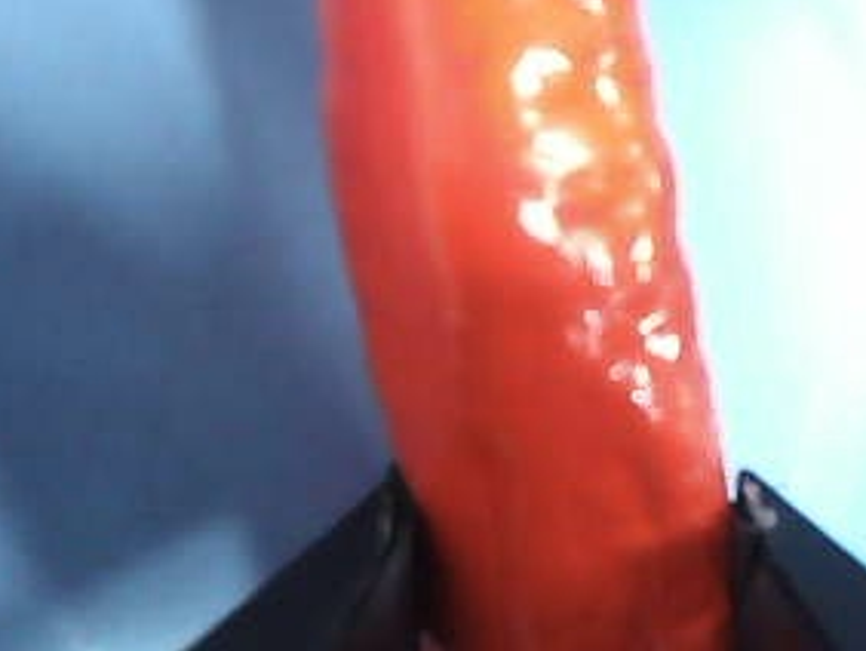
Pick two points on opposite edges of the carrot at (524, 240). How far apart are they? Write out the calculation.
Physical size ≈ 2.8 cm
Edges: (350, 266), (675, 218)
Size in the image = √((675 - 350)² + (266 - 218)²) = 329 px
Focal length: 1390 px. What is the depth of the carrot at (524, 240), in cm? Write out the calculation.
Distance = focal length × physical size / size in the image = 1390 × 2.8 / 329 = 11.8 cm
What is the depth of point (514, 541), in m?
0.113
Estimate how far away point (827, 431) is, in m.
0.231
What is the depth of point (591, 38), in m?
0.113
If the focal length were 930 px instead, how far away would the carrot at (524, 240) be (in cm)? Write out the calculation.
Distance = focal length × physical size / size in the image = 930 × 2.8 / 329 = 7.9 cm
